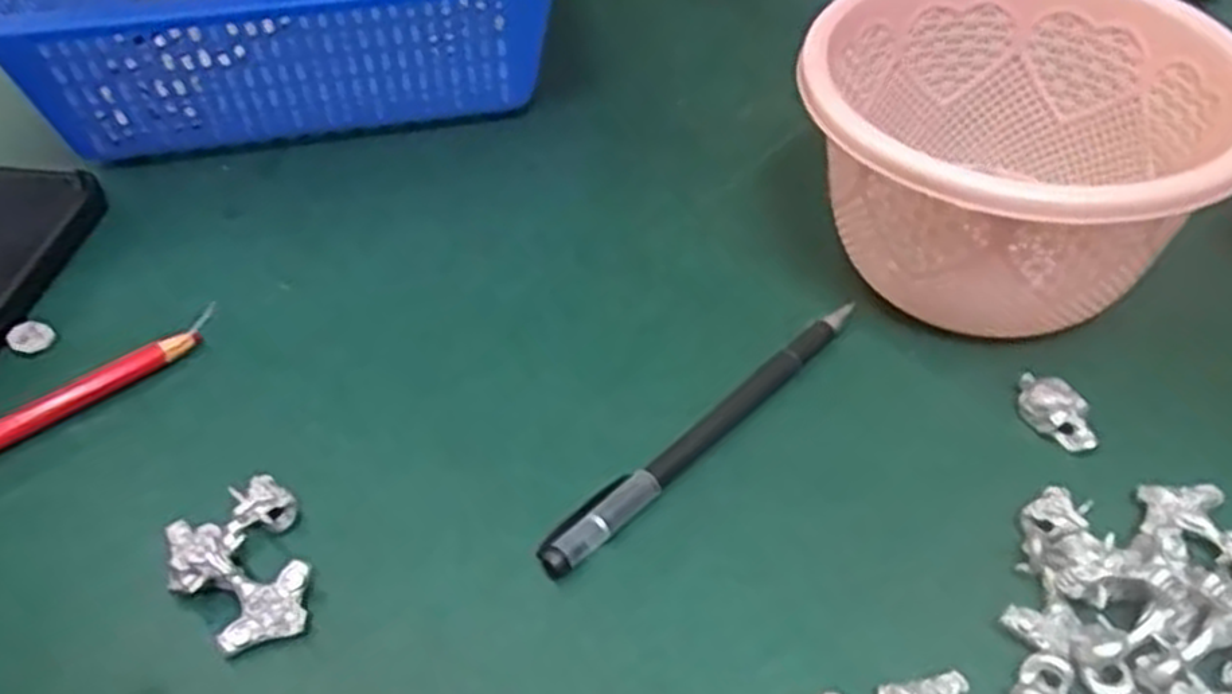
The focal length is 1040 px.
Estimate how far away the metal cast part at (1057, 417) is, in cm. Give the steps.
Edges: (1018, 378), (1096, 446)
Physical size across the view ≈ 3.5 cm
Size in pixels = sqrt((1096 - 1018)^2 + (446 - 378)^2) = 103 px
Distance = focal length * physical size / size in pixels = 1040 * 3.5 / 103 = 35.3 cm
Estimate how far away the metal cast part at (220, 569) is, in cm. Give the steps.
Edges: (232, 487), (232, 656)
Physical size across the view ≈ 5.0 cm
Size in pixels = 656 - 487 = 169 px
Distance = focal length * physical size / size in pixels = 1040 * 5.0 / 169 = 30.8 cm
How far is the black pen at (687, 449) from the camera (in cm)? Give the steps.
Edges: (541, 564), (853, 309)
Physical size across the view ≈ 13.5 cm
Size in pixels = sqrt((853 - 541)^2 + (564 - 309)^2) = 403 px
Distance = focal length * physical size / size in pixels = 1040 * 13.5 / 403 = 34.8 cm
